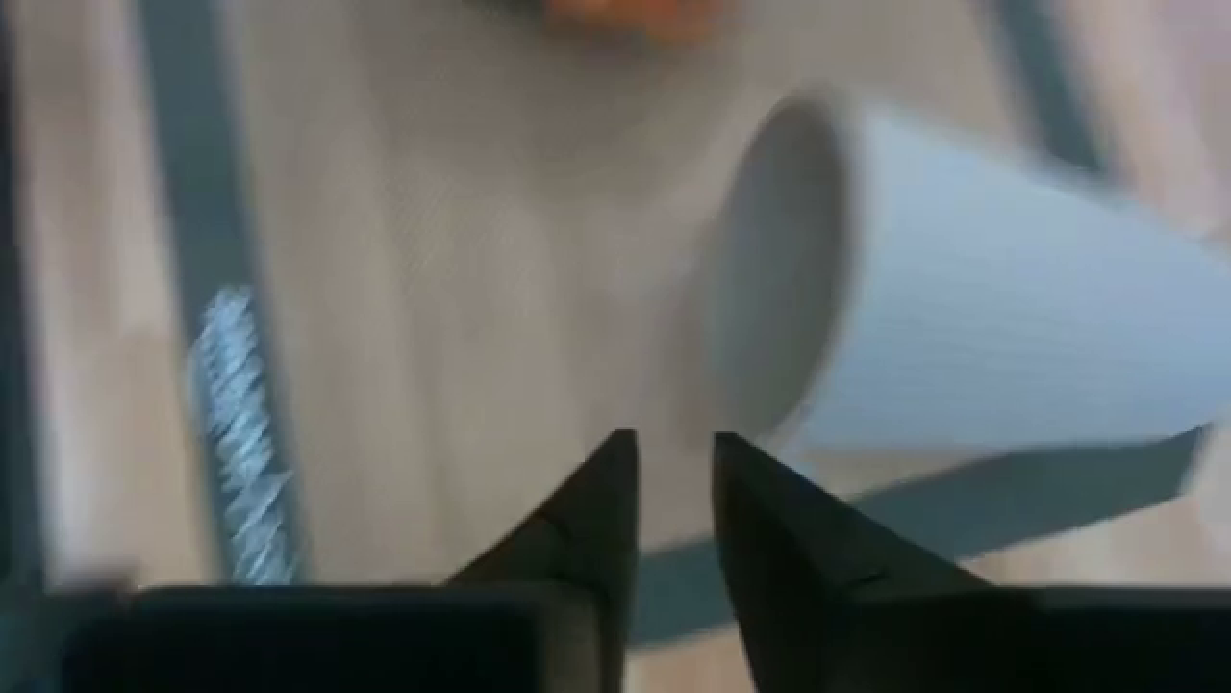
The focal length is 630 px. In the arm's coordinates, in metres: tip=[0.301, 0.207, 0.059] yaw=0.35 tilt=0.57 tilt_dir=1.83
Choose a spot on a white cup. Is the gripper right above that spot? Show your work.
White cup: at (964, 307)
Going straight down, the gripper lands at: (641, 466)
Offset right in the image ≈ 0.053 m
Offset up in the image ≈ 0.028 m
Image right, in the arm's axes = (cos(yaw), sin(yaw)) = (cos(0.35), sin(0.35)) = (0.939, 0.343)
Image up, in the arm's axes = (-sin(yaw), cos(yaw)) = (-0.343, 0.939)
Move = offset right × image right + offset up × image up = 0.053 × (0.939, 0.343) + 0.028 × (-0.343, 0.939) = (0.040, 0.044) m
Goal = tip + move = (0.301, 0.207) + (0.040, 0.044) = (0.341, 0.251) m
Distance to move = √(0.040² + 0.044²) = 0.059 m
Lined up (within 0.02 m)? 0.059 ≥ 0.02, so no
